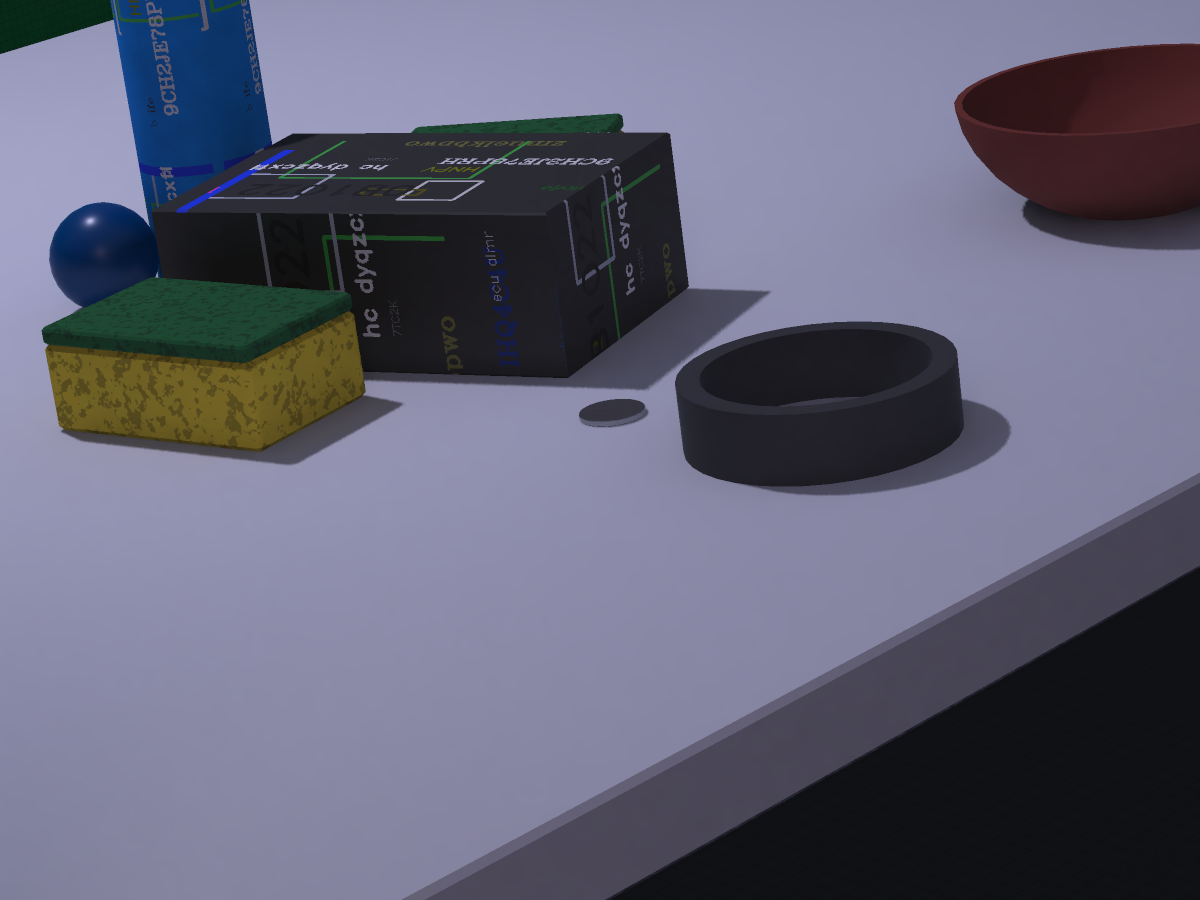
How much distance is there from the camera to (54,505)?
1.211m

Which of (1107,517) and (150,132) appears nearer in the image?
(1107,517)

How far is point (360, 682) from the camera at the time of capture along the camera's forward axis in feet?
3.380

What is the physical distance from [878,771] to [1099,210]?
4.186 feet

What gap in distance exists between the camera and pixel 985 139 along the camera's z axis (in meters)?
1.355

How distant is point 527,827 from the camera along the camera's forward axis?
0.925 meters

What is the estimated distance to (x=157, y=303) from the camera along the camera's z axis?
128.5cm

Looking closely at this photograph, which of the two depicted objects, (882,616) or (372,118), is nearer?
(882,616)

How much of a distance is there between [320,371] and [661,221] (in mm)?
152

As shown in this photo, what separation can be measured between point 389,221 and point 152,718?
0.995 ft

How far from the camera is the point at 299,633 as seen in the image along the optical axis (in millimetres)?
1072

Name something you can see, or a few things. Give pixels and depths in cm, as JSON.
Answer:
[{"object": "coin", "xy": [612, 412], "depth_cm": 122.2}, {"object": "sponge", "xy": [205, 362], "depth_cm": 123.5}]

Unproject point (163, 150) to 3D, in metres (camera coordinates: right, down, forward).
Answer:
(-0.169, -0.116, 1.405)

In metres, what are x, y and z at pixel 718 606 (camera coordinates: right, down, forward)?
(0.034, 0.045, 1.050)

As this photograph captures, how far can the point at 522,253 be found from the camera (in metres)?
1.259

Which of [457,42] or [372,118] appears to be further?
[457,42]

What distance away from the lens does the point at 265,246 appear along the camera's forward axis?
51.42 inches

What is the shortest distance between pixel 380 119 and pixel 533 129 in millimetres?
216
